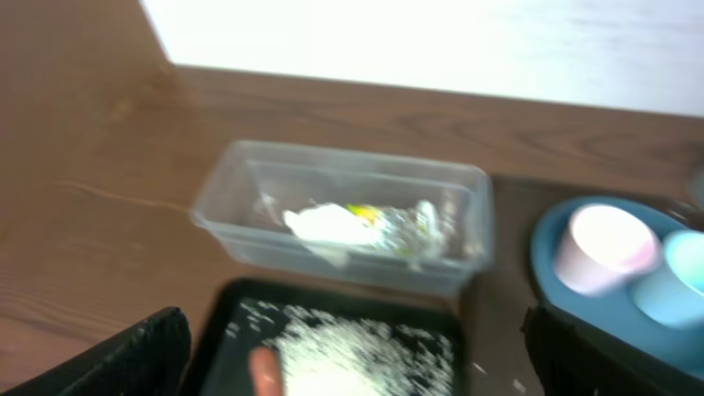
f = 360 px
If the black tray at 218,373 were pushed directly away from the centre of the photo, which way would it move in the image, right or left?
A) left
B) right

A)

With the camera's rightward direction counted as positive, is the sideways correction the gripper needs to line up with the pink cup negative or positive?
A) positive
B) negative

A)

